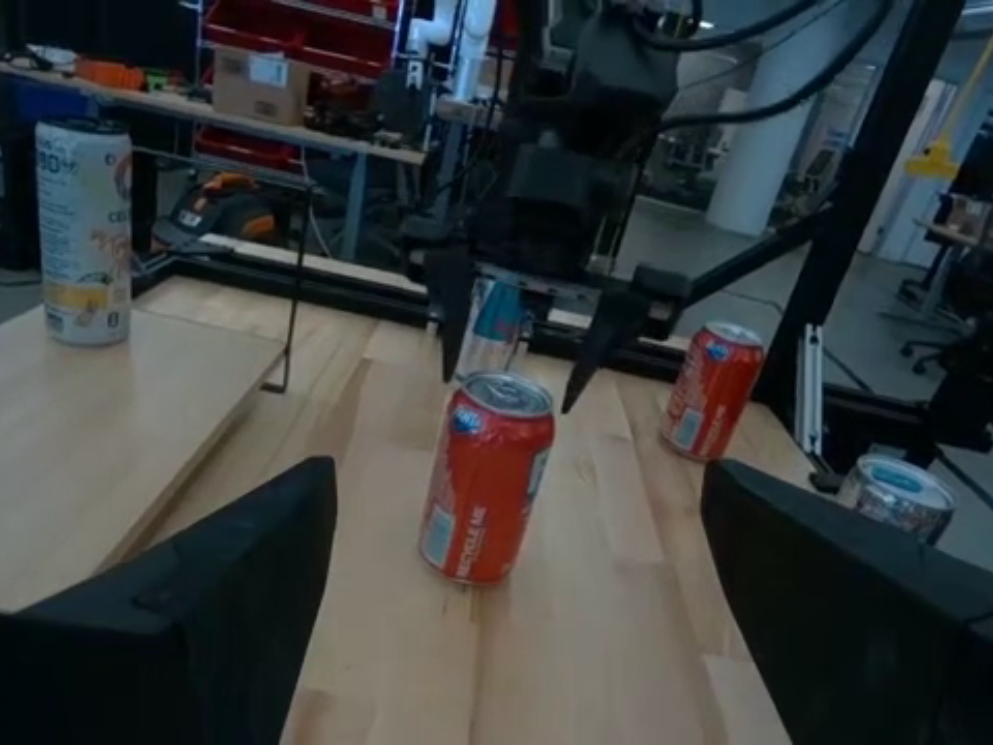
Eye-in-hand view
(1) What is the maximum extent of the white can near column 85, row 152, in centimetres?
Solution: 15.8 cm
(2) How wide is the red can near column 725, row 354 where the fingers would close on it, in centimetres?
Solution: 6.2 cm
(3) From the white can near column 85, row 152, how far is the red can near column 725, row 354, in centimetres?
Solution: 51.5 cm
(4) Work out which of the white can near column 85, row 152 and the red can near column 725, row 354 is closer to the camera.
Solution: The white can
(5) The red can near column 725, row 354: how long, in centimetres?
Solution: 12.8 cm
